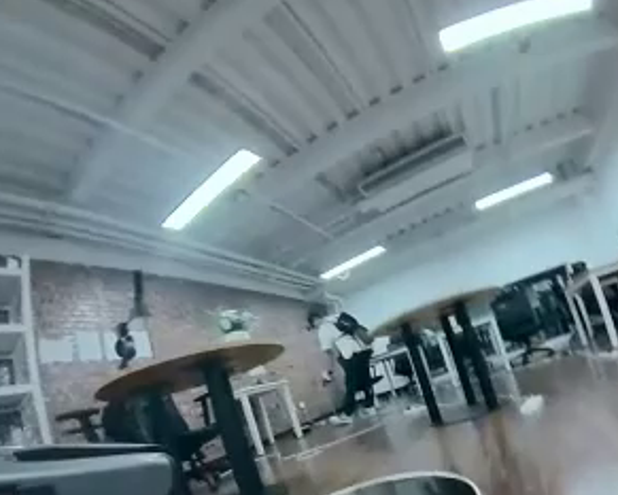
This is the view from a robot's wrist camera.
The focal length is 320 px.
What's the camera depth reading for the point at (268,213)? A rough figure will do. 4.5 meters
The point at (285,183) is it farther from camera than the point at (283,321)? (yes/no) No
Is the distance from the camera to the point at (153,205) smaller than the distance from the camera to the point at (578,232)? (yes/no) Yes
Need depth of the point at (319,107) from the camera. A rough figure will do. 3.3 meters
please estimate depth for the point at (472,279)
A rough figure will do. 5.0 meters
